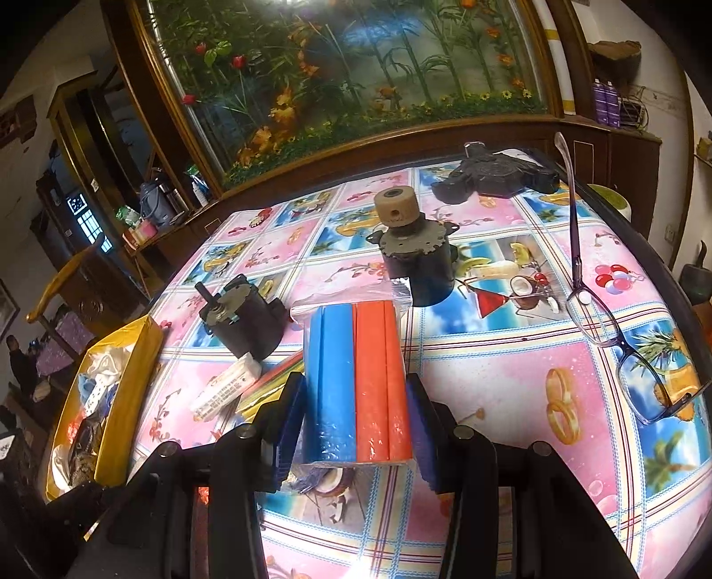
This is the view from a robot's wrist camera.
Check which of point (451, 150) and point (230, 383) is farther from the camera. -> Point (451, 150).
Work out which of point (250, 391) and the blue-and-orange sponge pack at (357, 383) is closer to the camera. -> The blue-and-orange sponge pack at (357, 383).
Depth to point (403, 204), please. Answer in centimeters. A rough figure will do. Spell it out. -> Nineteen centimetres.
Checking: how far is point (149, 307) from my camera right now? Answer in centimeters. A rough figure will do. Spell it out. -> Forty-eight centimetres.
Work out how far point (517, 382) is from the camera's viewpoint. Answer in centimeters. A rough figure will do. Spell it out. -> Fifteen centimetres.
How far is point (523, 416) from where the picture was taken? Answer in centimeters. A rough figure will do. Spell it out. -> Fourteen centimetres.
